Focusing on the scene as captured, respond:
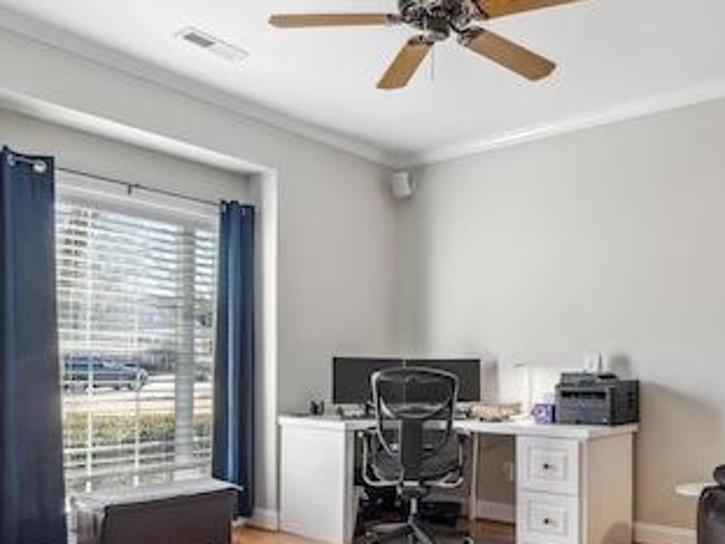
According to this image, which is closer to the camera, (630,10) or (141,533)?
(630,10)

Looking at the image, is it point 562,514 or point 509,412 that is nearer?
point 562,514

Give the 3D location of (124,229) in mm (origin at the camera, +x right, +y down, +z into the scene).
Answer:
(-1357, -216, 4396)

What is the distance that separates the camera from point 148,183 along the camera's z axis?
4.47 m

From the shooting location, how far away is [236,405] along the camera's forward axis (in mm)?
4562

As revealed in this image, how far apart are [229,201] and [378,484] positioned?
6.89 ft

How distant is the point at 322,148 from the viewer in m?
5.09

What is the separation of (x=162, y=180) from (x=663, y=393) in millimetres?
3282

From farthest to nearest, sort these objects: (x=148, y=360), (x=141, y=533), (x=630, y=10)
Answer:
(x=148, y=360)
(x=141, y=533)
(x=630, y=10)

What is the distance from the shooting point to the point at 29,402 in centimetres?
373

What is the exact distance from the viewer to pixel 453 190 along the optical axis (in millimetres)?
5197

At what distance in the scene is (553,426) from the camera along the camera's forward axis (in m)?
3.68

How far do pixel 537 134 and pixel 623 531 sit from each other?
2632 mm

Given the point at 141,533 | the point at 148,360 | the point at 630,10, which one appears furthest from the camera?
the point at 148,360

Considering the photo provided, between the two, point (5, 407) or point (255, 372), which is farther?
point (255, 372)

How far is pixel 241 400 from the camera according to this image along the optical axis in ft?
15.0

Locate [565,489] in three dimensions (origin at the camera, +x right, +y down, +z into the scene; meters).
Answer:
(1.10, 1.17, 3.50)

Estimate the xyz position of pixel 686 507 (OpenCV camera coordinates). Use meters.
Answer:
(1.88, 1.36, 3.64)

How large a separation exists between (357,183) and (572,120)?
5.39 ft

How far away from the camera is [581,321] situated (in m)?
4.28

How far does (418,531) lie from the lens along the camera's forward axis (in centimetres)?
383

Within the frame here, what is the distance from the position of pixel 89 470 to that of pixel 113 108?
6.50 ft

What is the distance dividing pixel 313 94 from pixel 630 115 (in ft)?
6.34
